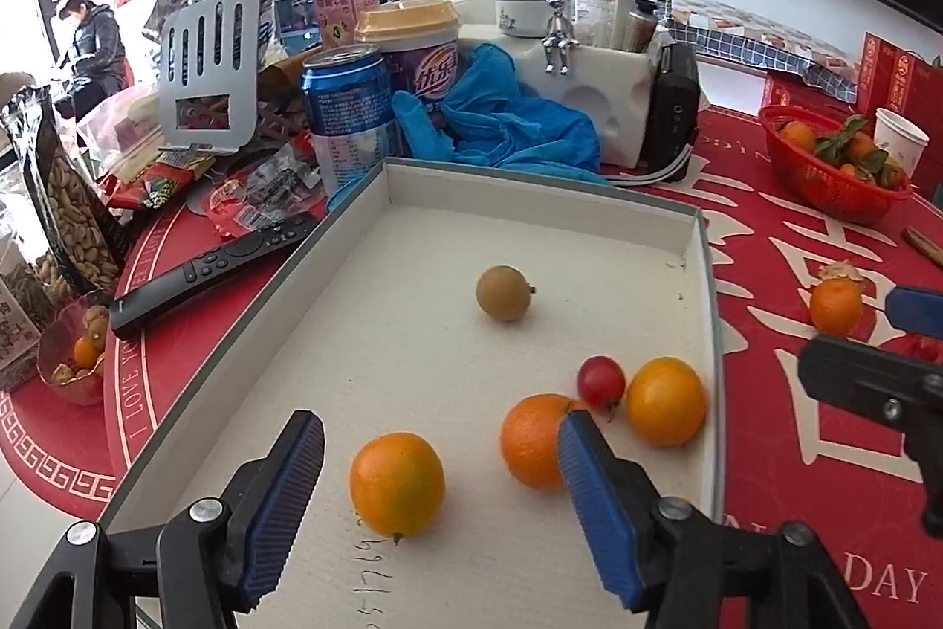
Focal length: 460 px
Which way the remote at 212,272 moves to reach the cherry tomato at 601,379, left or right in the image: right.
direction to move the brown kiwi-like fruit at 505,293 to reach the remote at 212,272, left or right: left
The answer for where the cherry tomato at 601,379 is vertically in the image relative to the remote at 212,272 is down.
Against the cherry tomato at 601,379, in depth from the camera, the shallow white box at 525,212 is farther.
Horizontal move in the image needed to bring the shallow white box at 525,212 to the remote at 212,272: left.
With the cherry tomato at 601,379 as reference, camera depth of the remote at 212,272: farther.
